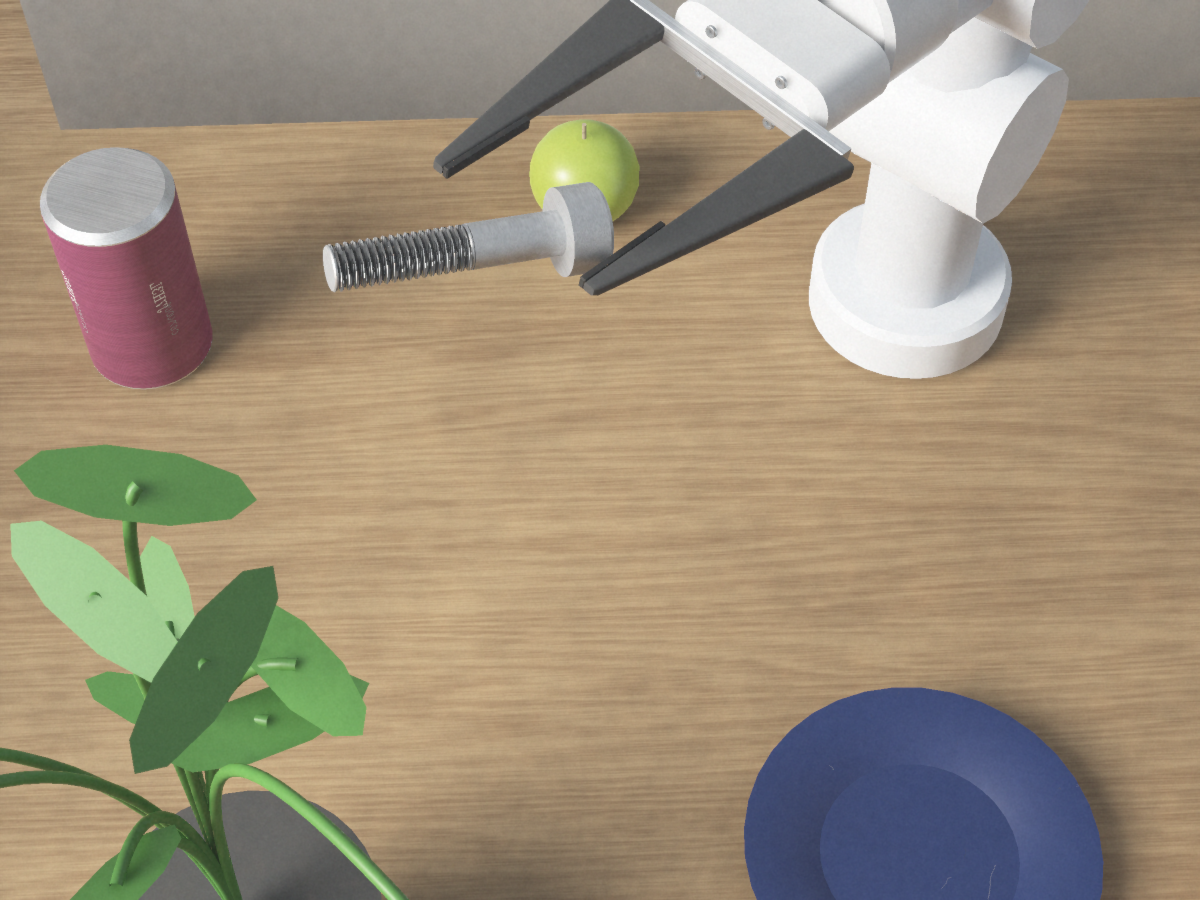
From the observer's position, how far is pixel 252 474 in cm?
99.2

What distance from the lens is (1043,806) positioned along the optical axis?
0.871 meters

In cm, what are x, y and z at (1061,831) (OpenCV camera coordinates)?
(20.8, 17.2, 86.3)

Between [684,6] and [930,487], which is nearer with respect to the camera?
[684,6]

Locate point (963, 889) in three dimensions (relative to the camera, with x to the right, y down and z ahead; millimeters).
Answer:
(162, 196, 855)

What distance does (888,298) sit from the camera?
1012 mm

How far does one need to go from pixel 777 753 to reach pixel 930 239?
0.899 feet

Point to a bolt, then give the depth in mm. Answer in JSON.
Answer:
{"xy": [484, 244], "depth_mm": 629}

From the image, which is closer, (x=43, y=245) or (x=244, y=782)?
(x=244, y=782)

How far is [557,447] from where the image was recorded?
39.46 inches

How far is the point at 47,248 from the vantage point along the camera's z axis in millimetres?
1084

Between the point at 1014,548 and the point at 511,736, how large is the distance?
272 millimetres

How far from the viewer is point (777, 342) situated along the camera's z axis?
1.044 metres

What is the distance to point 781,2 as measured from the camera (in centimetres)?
71.6

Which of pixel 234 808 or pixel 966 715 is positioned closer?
pixel 234 808

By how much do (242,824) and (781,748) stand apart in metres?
0.254

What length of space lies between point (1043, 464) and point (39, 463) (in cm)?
61.1

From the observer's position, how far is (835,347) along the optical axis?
3.393 ft
